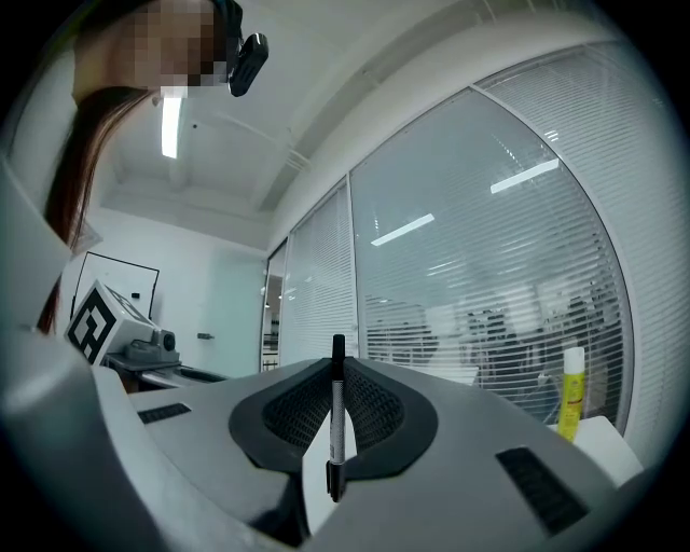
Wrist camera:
Relative to the spot at pixel (x=401, y=190), how far back does the spot at pixel (x=318, y=243) sit, in cm? No need to be exact. Write numbers in words. -> Fifty-five centimetres.
Relative to the spot at pixel (x=454, y=204), how far back does the spot at pixel (x=356, y=190) sit, in cm? No need to be exact. Write numbers in words. -> Fifty-two centimetres.
Relative to the spot at pixel (x=249, y=137), how far back does the spot at pixel (x=199, y=256) sit, in cm? No need to be exact. Write numbers in words. -> Twenty-seven centimetres.
Is it more than 500 centimetres from the camera to the spot at pixel (x=210, y=193)? -> No.
The spot at pixel (x=249, y=137) from the spot at pixel (x=454, y=204), distance, in cm? No need to be exact. Write numbers in words. -> Two hundred fifty-six centimetres.
